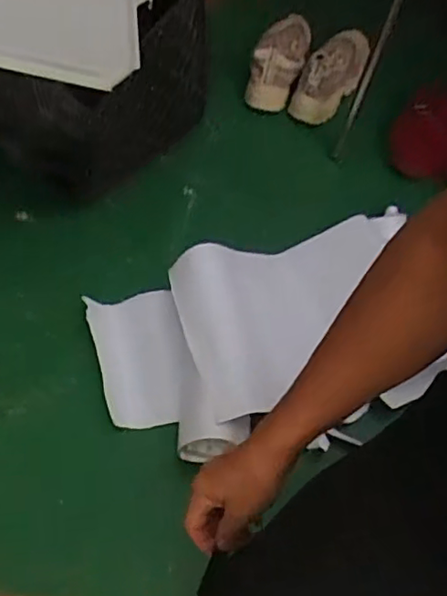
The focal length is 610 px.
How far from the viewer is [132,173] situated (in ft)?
3.944

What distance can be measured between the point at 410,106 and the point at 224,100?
0.344 meters

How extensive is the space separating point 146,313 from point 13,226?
0.342 m

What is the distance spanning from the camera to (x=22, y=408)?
0.910 m

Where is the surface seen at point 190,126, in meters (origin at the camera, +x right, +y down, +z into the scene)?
(-0.066, -0.329, 1.214)

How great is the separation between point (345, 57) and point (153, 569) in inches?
41.10

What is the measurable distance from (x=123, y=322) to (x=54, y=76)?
50.0 cm

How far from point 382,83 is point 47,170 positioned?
62.3 centimetres

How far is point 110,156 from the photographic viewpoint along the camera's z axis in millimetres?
1164

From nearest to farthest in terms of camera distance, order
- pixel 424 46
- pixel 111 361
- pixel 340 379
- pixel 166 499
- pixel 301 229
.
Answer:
pixel 340 379 < pixel 166 499 < pixel 111 361 < pixel 424 46 < pixel 301 229

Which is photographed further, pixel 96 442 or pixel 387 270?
pixel 96 442

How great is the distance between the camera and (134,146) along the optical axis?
1166 millimetres

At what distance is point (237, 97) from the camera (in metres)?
1.238

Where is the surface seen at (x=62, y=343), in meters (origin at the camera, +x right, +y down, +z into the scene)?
(-0.249, 0.070, 0.928)

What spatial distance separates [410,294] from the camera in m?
0.487

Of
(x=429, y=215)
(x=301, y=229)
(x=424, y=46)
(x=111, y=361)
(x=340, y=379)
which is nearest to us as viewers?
(x=429, y=215)

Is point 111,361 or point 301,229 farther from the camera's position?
point 301,229

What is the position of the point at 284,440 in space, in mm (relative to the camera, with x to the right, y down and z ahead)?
(54, 129, 541)

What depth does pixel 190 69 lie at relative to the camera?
112.7 centimetres

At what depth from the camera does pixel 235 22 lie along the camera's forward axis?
4.060 ft

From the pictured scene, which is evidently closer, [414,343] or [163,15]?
[414,343]

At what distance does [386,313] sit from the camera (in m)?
0.499

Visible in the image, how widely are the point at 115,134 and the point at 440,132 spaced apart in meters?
0.615
